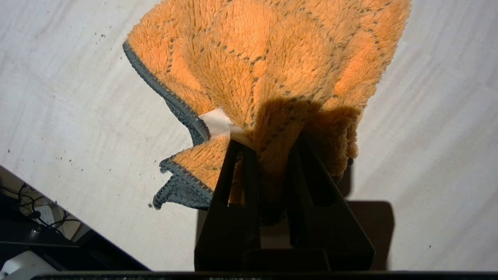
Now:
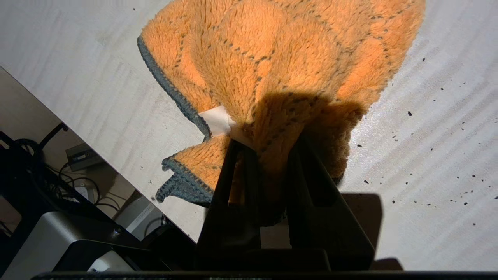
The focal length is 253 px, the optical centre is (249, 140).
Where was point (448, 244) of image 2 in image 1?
hidden
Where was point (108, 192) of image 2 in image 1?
hidden
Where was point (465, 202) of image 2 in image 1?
hidden
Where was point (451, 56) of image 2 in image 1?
out of view
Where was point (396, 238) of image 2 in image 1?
hidden
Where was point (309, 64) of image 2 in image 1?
moved
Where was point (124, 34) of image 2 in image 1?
out of view
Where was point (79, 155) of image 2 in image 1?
hidden
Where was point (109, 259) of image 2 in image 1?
[22, 259]
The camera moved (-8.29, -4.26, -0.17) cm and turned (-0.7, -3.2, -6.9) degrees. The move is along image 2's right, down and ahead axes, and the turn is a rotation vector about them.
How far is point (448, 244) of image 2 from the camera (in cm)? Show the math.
In image 1: hidden, so can't triangulate
Estimated depth: about 15.8 cm
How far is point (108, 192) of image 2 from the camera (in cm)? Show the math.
In image 1: hidden, so can't triangulate
Estimated depth: about 107.8 cm
